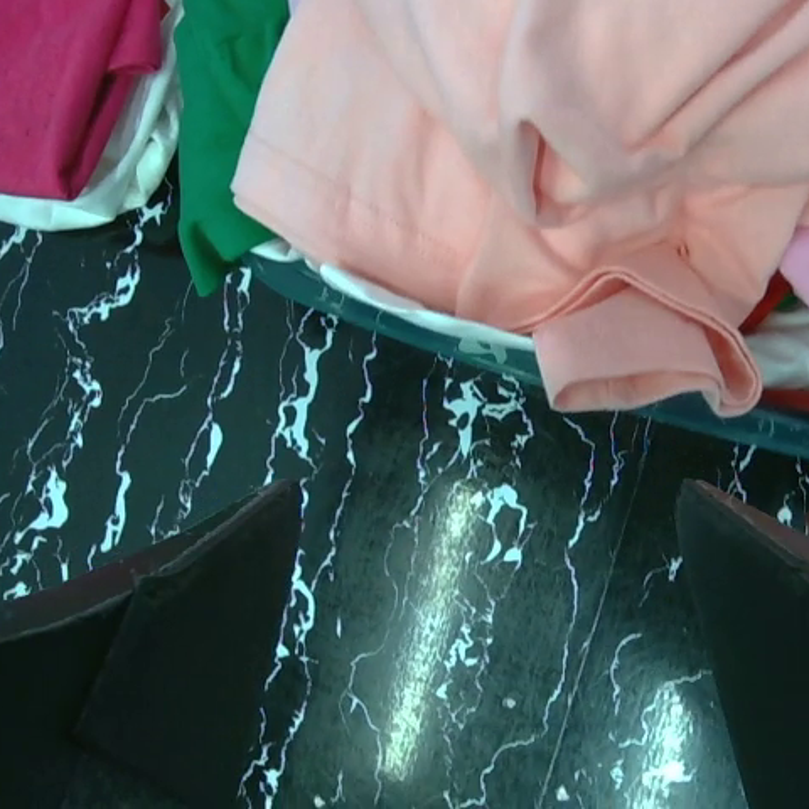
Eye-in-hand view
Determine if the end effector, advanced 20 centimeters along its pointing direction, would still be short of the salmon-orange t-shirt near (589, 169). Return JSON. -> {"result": false}
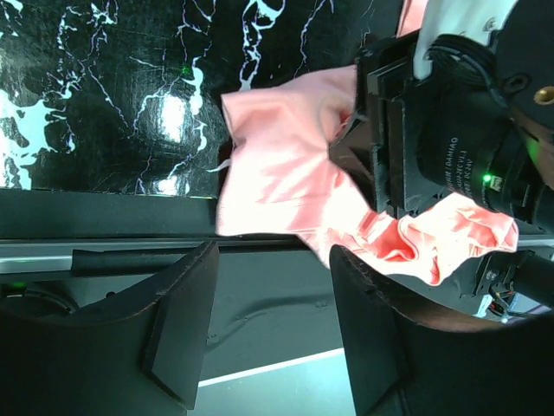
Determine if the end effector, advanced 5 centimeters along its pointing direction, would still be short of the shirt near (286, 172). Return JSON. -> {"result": true}
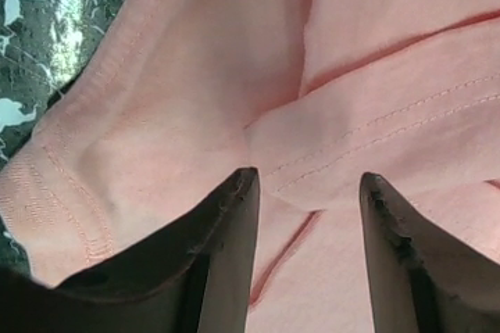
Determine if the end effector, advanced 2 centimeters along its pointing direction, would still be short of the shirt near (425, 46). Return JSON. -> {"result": true}
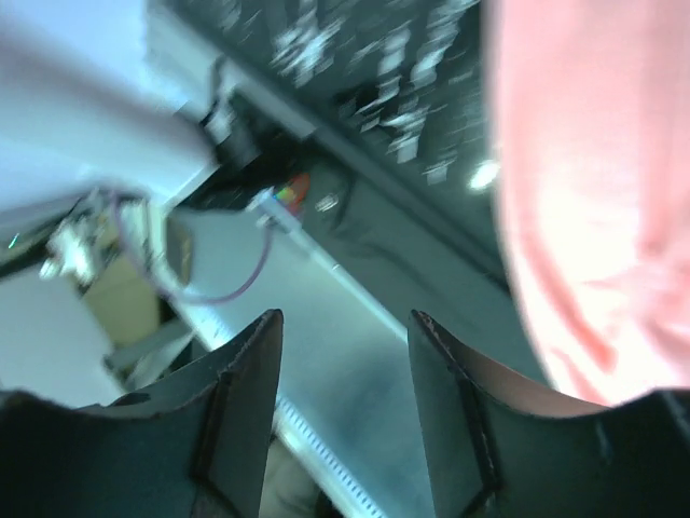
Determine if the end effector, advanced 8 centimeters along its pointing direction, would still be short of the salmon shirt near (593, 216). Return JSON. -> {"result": true}
